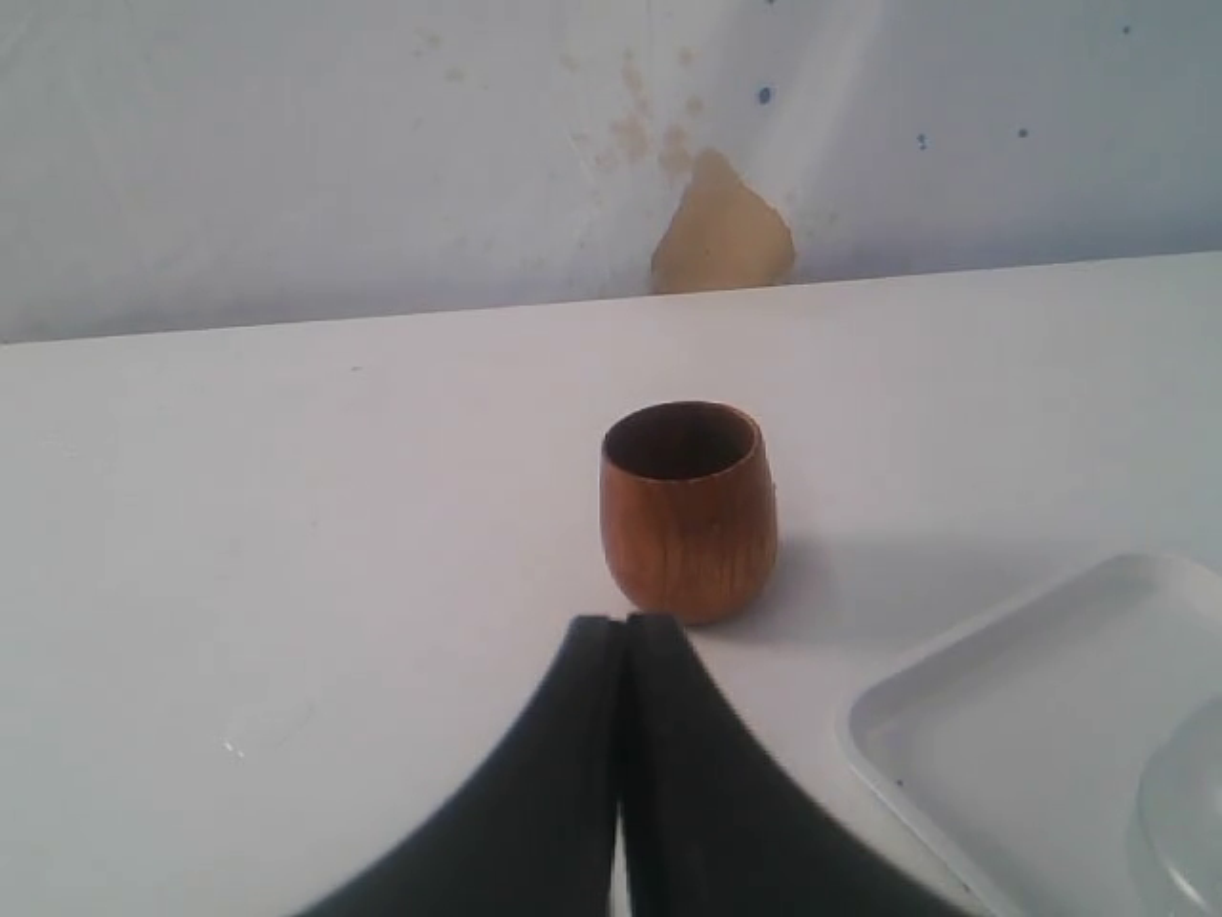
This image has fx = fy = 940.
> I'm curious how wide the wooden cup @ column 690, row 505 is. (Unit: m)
Maybe 0.072m.
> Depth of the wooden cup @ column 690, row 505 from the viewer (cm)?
Around 36.0cm.
